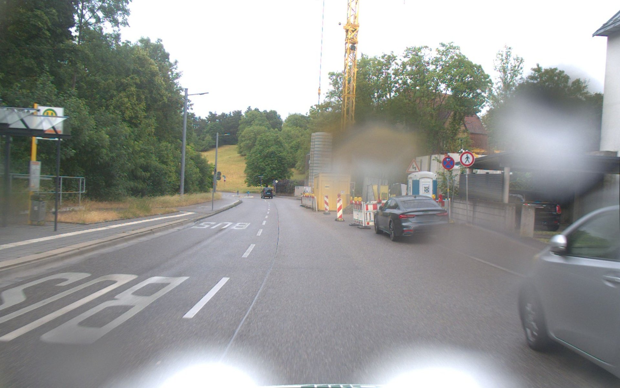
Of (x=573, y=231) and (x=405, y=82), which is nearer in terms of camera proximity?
(x=573, y=231)

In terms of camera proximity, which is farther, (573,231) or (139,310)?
(139,310)

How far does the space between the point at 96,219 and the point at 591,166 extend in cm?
1809

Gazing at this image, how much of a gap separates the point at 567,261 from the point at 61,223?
15.3 m

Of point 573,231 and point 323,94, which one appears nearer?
point 573,231

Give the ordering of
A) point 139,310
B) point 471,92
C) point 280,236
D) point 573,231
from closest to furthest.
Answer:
point 573,231 < point 139,310 < point 280,236 < point 471,92

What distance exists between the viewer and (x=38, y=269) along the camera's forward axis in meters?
9.14

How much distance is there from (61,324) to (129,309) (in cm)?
91

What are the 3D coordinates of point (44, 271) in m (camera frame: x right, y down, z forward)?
(-4.81, 1.36, 9.26)

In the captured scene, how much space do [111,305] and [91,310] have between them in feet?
1.45

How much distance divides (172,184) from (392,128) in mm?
24150

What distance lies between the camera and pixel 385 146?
55.3 meters

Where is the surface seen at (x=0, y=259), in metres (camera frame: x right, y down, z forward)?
(-5.42, 1.13, 8.98)

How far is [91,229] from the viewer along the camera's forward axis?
1523 cm

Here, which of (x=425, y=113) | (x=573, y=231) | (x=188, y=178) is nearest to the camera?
(x=573, y=231)

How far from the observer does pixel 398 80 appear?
2400 inches

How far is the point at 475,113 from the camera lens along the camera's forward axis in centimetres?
5808

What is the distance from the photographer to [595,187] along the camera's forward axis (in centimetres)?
2267

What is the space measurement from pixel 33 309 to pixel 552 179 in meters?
23.5

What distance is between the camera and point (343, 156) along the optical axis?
5014 cm

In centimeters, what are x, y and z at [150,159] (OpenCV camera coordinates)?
(-1174, -212, 3721)

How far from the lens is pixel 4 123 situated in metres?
10.9

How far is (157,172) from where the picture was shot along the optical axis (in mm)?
39175
